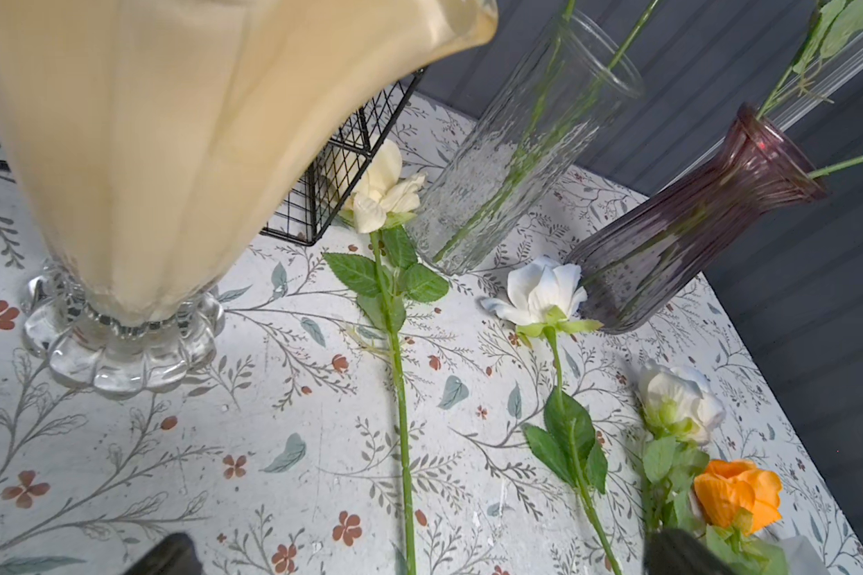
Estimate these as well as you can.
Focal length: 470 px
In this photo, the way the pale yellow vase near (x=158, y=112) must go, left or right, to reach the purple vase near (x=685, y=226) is right.
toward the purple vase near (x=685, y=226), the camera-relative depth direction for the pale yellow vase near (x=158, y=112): farther
